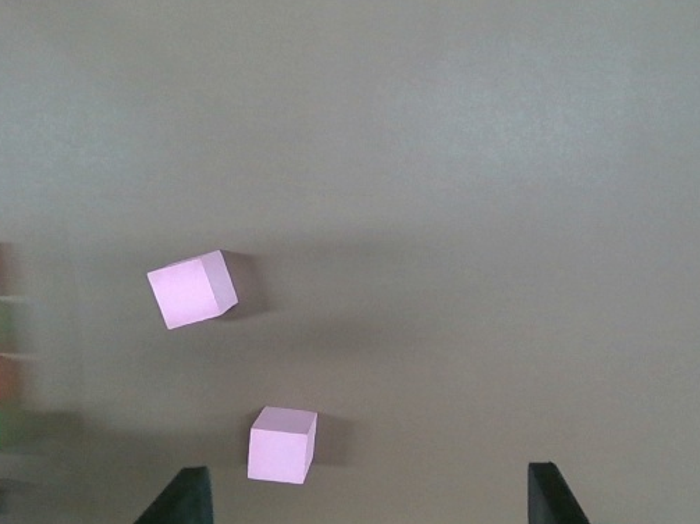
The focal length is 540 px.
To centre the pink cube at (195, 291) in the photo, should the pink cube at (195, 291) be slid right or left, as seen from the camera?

right

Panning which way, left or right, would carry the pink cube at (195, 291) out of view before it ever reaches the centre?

right

